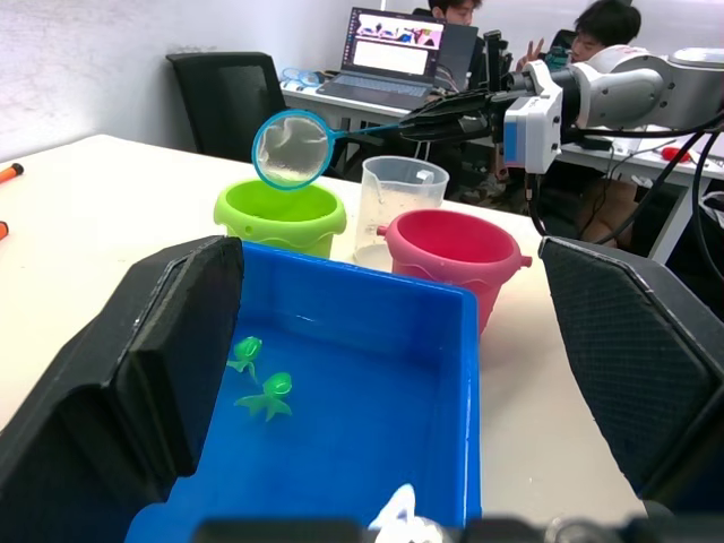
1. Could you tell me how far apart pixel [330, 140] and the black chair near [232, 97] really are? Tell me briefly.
Looks like 79.0 cm.
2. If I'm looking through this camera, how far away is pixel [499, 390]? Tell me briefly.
Approximately 34.3 cm.
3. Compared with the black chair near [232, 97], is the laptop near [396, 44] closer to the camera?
No.
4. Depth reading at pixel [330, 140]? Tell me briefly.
38.6 cm, roughly.
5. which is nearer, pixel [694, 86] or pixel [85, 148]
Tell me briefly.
Pixel [694, 86], it seems.
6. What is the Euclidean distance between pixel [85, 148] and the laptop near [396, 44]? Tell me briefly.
Approximately 105.4 cm.
